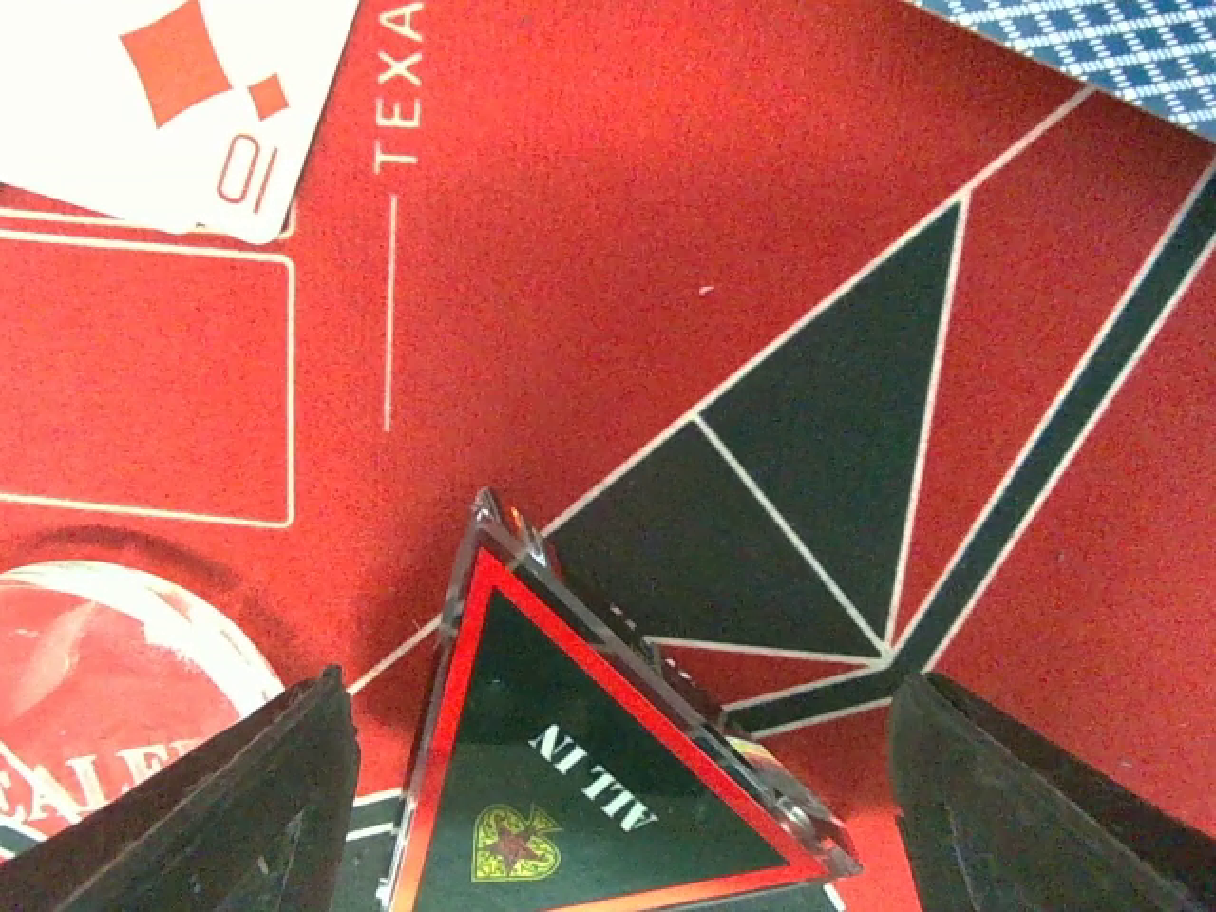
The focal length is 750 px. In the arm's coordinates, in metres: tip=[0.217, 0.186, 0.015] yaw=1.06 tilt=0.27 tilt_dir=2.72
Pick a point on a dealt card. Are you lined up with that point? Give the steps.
Dealt card: at (166, 114)
Where the gripper would land: (621, 717)
Error right in the picture ≈ -0.053 m
Error up in the picture ≈ 0.074 m
Picture right, in the arm's axes = (cos(yaw), sin(yaw)) = (cos(1.06), sin(1.06)) = (0.489, 0.872)
Picture up, in the arm's axes = (-sin(yaw), cos(yaw)) = (-0.872, 0.489)
Move = error right * picture right + error up * picture up = -0.053 * (0.489, 0.872) + 0.074 * (-0.872, 0.489) = (-0.090, -0.010) m
New position = tip + move = (0.217, 0.186) + (-0.090, -0.010) = (0.127, 0.176) m
Distance to move = sqrt((-0.090)^2 + (-0.010)^2) = 0.091 m
Lined up (within 0.02 m)? 0.091 >= 0.02, so no
